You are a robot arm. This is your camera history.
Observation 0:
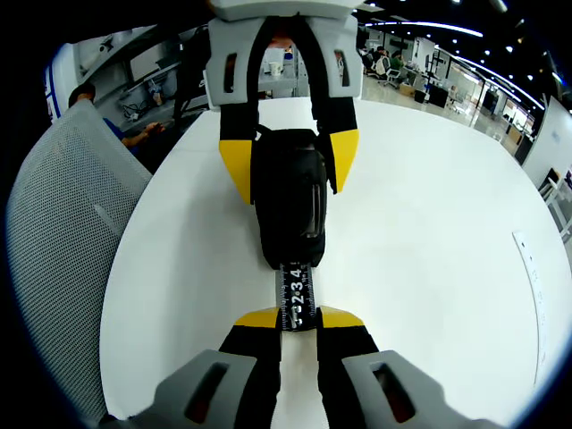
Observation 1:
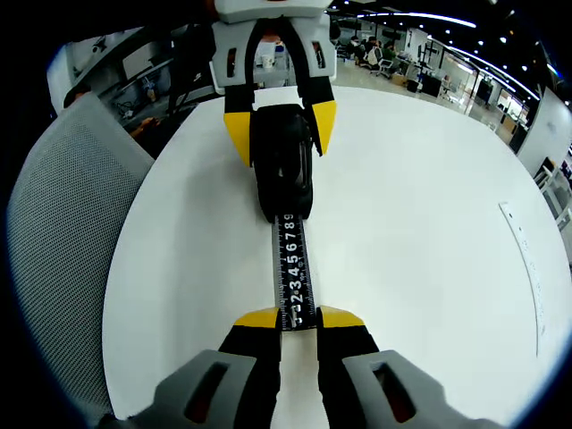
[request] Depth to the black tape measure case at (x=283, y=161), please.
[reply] 13.7 centimetres
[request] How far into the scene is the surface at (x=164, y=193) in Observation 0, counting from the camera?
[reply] 21.3 centimetres
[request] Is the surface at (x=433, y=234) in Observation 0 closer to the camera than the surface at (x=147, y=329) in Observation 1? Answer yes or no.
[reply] No
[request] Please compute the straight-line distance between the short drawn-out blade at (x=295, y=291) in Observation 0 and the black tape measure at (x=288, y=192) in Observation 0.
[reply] 6.8 centimetres
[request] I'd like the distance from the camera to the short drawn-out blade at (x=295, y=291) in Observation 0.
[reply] 12.6 centimetres
